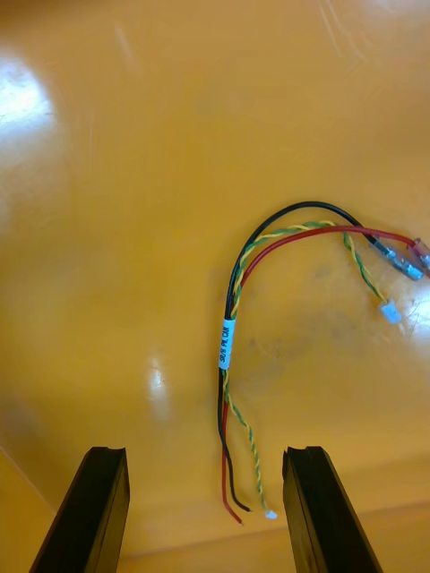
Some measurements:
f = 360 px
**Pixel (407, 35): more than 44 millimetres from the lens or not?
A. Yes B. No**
A

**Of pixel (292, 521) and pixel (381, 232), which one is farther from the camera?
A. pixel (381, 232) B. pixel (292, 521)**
A

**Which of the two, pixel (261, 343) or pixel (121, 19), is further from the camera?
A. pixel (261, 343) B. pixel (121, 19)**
A

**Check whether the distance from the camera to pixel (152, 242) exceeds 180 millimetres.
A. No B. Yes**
A

